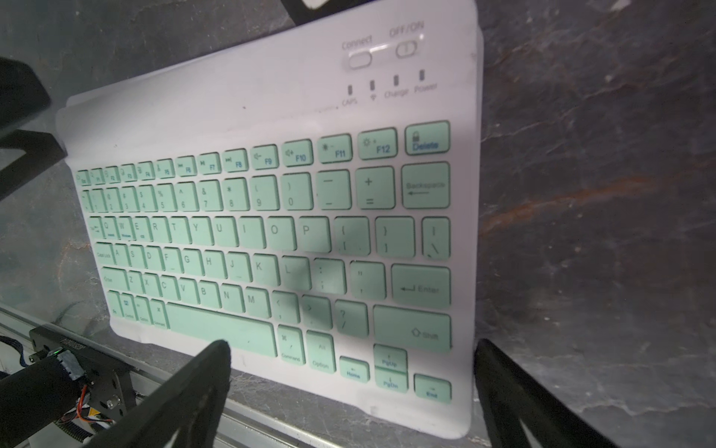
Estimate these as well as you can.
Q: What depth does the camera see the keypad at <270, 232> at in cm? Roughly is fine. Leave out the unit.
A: 12
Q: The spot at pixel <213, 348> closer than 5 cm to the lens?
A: No
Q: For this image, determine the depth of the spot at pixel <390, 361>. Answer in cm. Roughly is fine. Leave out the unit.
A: 11
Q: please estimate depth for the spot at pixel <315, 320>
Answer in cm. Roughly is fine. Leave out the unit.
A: 12
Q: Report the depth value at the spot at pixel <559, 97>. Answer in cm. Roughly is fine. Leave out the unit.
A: 9
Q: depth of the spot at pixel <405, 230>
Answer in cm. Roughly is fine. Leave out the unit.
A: 10
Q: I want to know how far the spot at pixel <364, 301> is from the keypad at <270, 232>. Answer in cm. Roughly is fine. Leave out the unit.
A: 5
